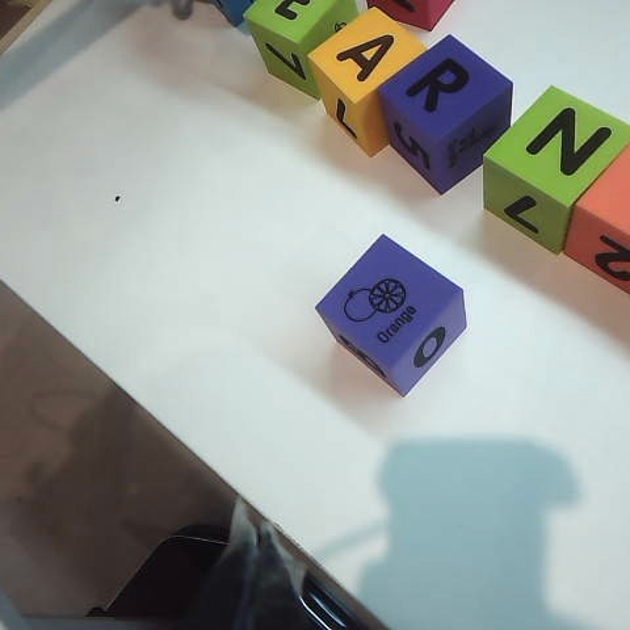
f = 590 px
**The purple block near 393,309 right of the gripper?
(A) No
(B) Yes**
(B) Yes

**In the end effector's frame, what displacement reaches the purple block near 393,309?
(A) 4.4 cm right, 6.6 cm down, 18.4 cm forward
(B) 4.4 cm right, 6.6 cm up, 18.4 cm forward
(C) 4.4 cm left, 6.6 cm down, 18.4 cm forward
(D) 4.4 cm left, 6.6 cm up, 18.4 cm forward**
(A) 4.4 cm right, 6.6 cm down, 18.4 cm forward

